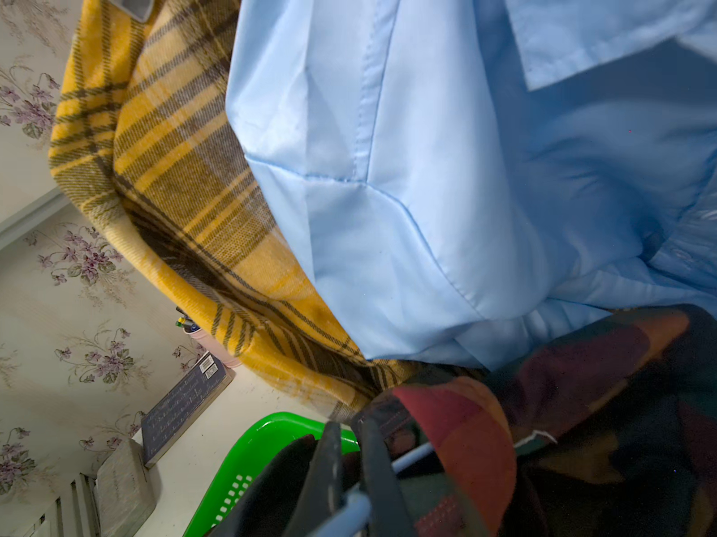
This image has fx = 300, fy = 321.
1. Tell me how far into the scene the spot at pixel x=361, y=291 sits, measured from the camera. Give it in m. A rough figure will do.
0.18
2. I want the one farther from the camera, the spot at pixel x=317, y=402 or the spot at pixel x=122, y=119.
spot at pixel x=317, y=402
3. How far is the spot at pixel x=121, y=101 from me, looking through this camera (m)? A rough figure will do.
0.13
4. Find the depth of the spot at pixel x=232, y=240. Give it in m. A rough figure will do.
0.17
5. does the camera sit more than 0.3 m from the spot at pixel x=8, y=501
yes
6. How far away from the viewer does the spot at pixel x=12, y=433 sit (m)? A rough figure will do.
0.52
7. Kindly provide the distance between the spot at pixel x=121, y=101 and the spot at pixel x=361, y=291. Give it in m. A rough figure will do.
0.14
